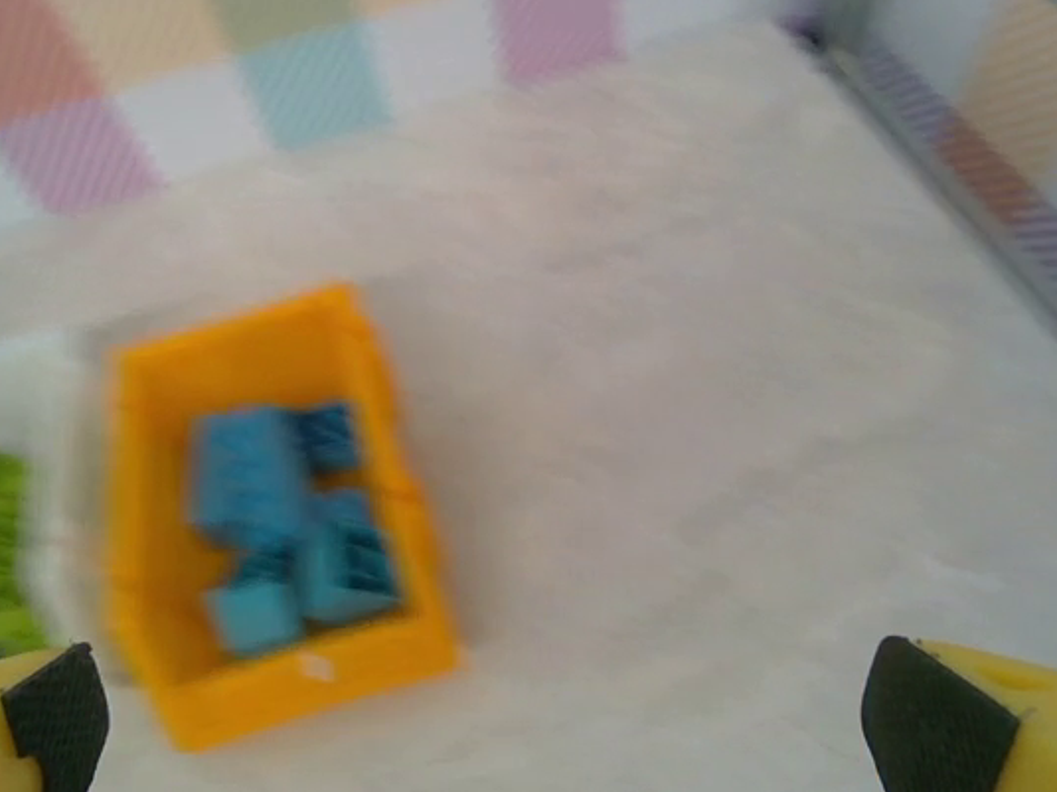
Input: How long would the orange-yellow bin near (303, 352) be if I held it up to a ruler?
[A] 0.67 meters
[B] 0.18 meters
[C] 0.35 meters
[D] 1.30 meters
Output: [B]
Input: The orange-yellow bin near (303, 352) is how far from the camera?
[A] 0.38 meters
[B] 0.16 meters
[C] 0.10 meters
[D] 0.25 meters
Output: [A]
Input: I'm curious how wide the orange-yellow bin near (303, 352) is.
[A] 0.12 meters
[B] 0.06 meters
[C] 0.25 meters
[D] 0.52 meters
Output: [A]
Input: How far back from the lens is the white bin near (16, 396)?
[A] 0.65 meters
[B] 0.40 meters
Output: [B]
